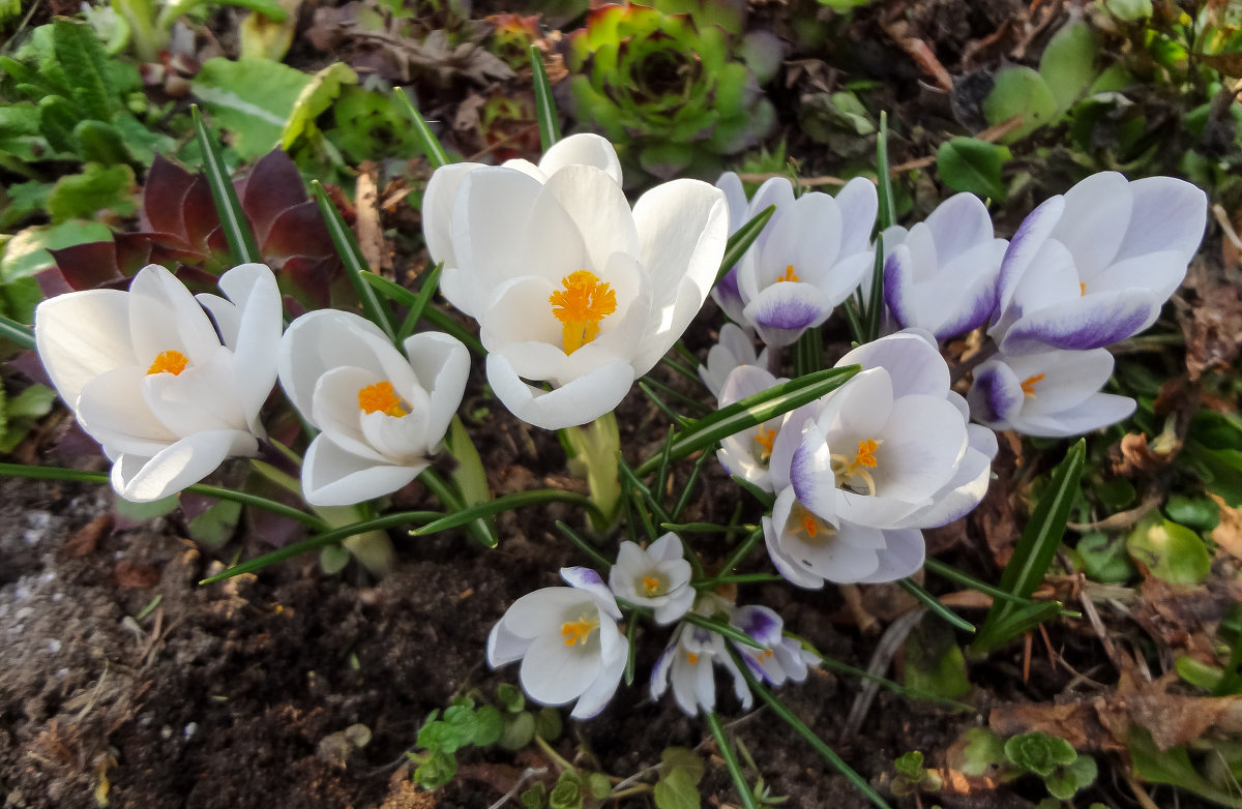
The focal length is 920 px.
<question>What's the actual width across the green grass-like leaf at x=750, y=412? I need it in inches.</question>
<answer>0.2in</answer>
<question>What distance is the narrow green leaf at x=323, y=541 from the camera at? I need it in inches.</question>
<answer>7.3in</answer>
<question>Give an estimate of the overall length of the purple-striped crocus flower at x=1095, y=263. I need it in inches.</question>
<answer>1.8in</answer>
